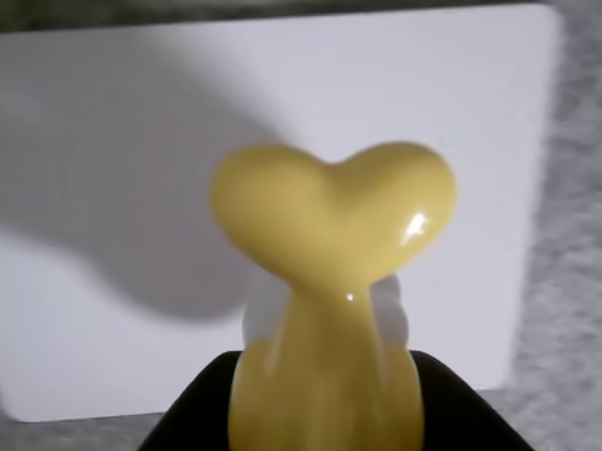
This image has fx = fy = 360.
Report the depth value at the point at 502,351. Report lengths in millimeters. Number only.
151
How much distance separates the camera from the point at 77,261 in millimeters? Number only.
132
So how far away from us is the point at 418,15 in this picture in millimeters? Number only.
98
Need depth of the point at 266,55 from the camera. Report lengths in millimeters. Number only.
103
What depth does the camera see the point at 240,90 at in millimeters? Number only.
107
